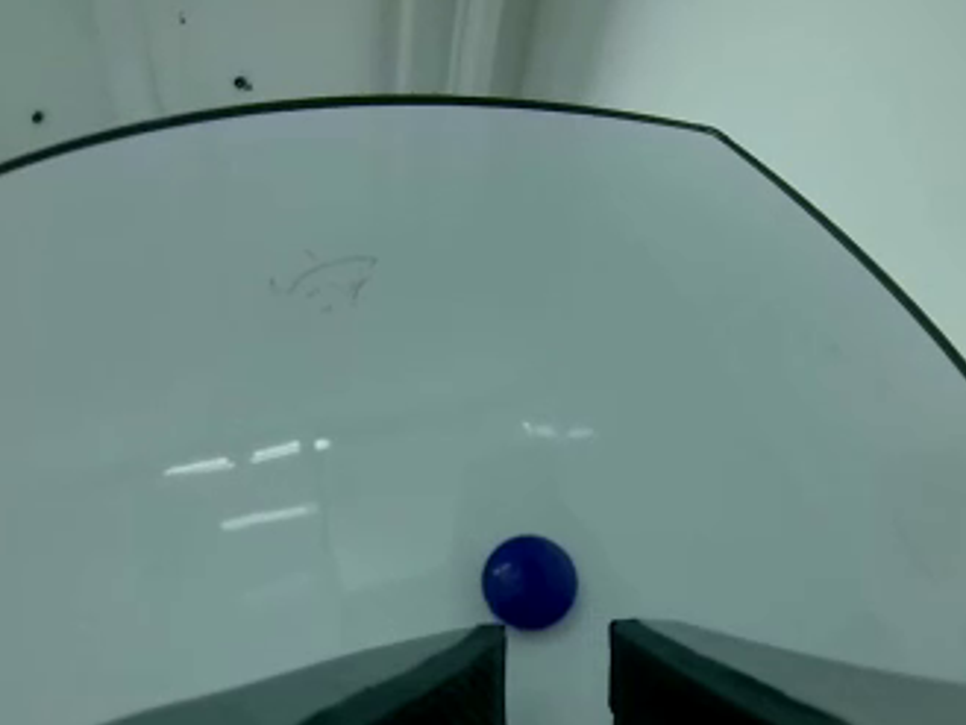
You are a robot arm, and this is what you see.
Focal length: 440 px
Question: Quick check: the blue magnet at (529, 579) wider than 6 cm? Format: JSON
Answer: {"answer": false}

